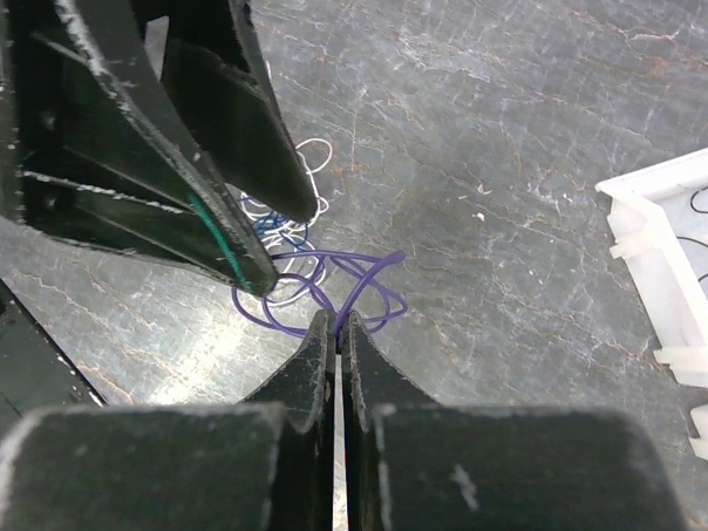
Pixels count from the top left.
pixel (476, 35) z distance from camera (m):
0.433
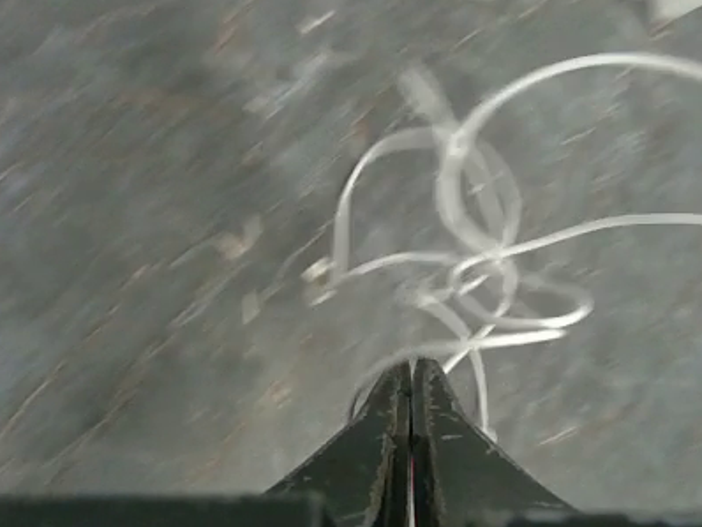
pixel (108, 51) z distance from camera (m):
0.191
